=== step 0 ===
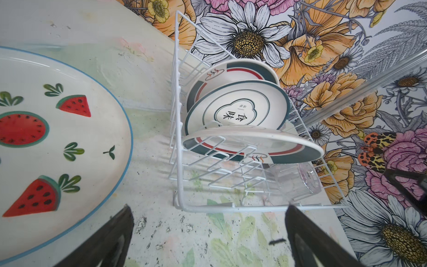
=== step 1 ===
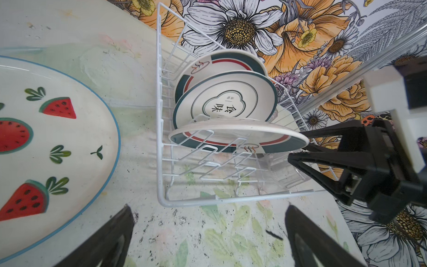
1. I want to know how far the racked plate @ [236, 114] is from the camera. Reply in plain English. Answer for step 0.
It's about 9.8 inches away.
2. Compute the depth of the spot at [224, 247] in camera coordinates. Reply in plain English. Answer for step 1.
10.2 inches.
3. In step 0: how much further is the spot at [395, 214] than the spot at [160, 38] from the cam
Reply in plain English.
I'd say 5.8 inches.
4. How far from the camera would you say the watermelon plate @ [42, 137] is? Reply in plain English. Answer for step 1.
Somewhere near 6.8 inches.
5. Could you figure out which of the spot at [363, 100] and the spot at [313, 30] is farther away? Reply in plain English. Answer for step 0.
Farther: the spot at [363, 100]
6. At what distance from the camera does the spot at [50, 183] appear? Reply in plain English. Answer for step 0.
5.9 inches.
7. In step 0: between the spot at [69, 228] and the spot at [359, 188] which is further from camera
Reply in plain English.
The spot at [359, 188] is the more distant one.
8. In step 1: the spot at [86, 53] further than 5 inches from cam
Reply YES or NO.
YES.
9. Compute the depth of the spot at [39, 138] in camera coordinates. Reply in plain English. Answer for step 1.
Roughly 6.7 inches from the viewpoint.
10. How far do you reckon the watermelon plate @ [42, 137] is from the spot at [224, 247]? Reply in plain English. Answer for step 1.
11.2 inches or so.
